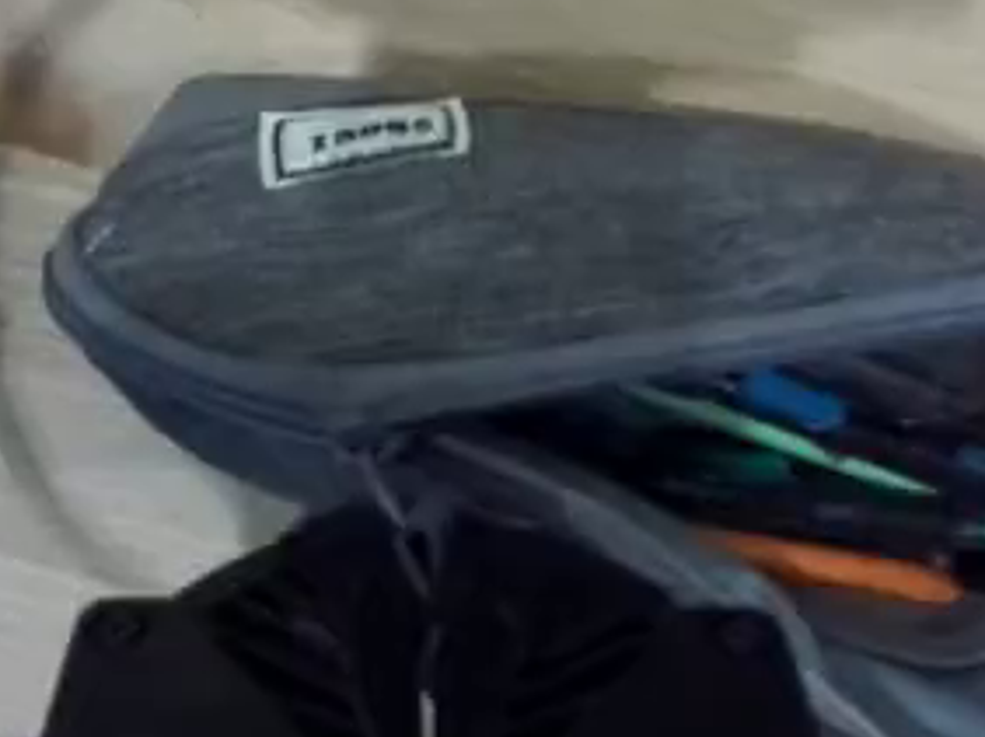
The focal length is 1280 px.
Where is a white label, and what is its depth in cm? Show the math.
Location: (323, 141)
Opposite edges: (259, 151), (471, 133)
Size in the image = sqrt((471 - 259)^2 + (151 - 133)^2) = 213 px
True size: about 3.8 cm
Depth = focal length * true size / size in the image = 1280 * 3.8 / 213 = 22.8 cm
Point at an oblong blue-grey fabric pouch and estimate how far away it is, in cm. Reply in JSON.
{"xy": [361, 263], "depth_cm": 21.6}
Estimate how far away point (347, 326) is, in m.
0.212
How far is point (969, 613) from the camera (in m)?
0.272
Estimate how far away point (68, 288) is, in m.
0.215
